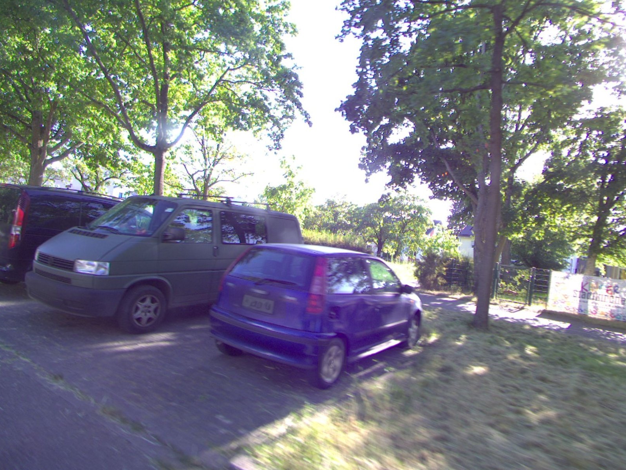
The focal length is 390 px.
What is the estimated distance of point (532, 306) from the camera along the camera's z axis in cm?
1403

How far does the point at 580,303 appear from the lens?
43.9ft

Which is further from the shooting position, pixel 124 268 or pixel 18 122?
pixel 18 122

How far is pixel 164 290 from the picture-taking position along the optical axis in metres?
5.70

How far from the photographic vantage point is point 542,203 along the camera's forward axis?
1596 cm

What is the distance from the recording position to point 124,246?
16.7ft

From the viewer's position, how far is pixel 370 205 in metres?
57.1

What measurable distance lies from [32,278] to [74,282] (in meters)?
0.90

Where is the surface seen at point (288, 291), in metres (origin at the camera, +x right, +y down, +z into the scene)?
(-0.24, 0.55, 3.95)

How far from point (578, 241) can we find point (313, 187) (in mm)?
12320

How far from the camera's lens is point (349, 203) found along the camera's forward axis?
6322 centimetres

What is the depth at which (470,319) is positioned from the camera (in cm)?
811

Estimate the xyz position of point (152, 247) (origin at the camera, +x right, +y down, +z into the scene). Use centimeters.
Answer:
(-217, 17, 538)

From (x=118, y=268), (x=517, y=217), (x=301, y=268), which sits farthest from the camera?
(x=517, y=217)

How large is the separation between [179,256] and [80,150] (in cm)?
2581

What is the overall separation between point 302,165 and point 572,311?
45.4ft

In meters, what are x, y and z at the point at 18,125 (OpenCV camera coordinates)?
(-17.92, -6.38, 24.94)

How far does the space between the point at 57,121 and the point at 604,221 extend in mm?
25569

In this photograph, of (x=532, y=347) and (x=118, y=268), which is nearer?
(x=118, y=268)

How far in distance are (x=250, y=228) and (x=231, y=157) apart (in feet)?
53.6

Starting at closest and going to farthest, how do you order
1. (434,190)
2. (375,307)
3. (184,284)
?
(375,307) → (184,284) → (434,190)

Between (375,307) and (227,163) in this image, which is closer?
(375,307)

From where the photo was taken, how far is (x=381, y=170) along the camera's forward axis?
21.8 metres
